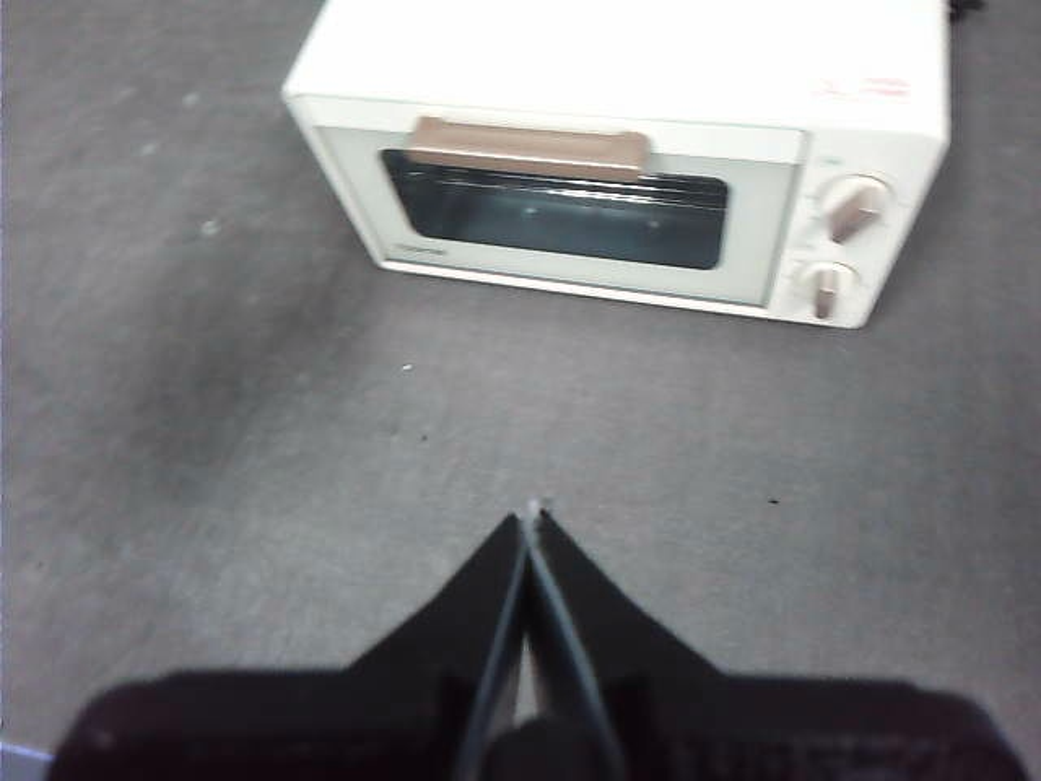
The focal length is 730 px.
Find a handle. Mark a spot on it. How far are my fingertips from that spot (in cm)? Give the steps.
Where the fingertips would meet: at (532, 529), depth ~ 13.4 cm
Handle: at (514, 150), depth ~ 40.3 cm
Forward = object depth - fingertip depth = 40.3 - 13.4 = 26.9 cm
Right of the fingertips ~ -1.0 cm
Down from the fingertips ~ -15.7 cm
Total distance = sqrt(forward**2 + right**2 + down**2) = sqrt(26.9**2 + (-1.0)**2 + (-15.7)**2) = 31.2 cm
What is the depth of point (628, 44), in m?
0.407
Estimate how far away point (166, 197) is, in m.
0.673
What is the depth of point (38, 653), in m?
0.493
